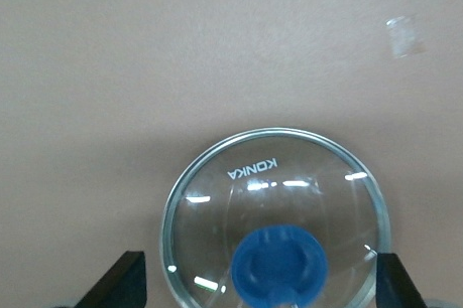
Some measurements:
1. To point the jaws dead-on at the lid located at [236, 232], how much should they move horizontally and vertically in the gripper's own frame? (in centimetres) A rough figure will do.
left by 3 centimetres and down by 4 centimetres
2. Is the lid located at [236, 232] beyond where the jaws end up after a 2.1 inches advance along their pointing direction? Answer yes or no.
yes
